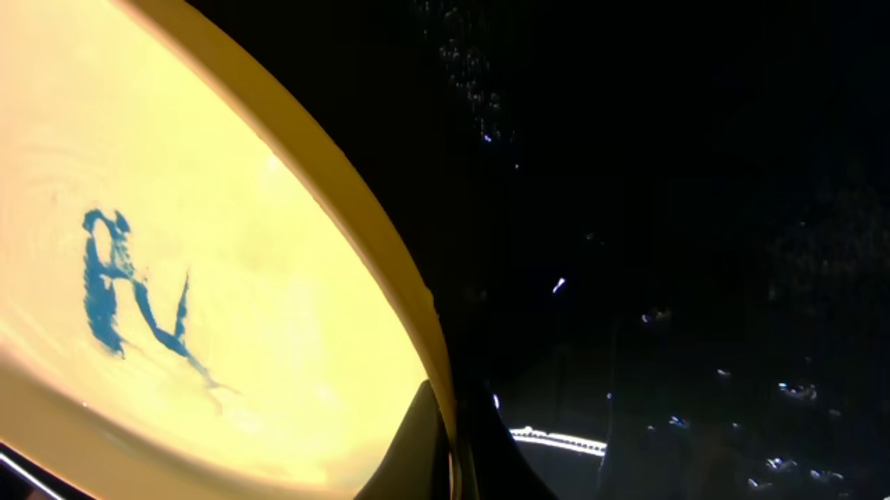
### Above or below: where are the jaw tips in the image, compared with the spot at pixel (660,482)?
Above.

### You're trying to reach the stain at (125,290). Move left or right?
Left.

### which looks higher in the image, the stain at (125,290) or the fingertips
The stain at (125,290).

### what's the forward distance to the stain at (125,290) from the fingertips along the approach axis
3.4 cm.

